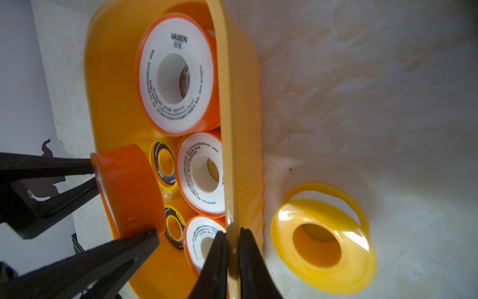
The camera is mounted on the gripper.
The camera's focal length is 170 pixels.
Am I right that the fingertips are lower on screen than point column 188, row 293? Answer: No
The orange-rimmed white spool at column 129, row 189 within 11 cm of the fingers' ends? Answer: Yes
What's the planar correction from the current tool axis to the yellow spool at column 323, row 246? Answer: Right 6.3 cm, then down 2.6 cm
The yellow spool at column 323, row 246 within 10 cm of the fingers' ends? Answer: Yes
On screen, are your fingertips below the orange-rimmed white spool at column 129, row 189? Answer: Yes
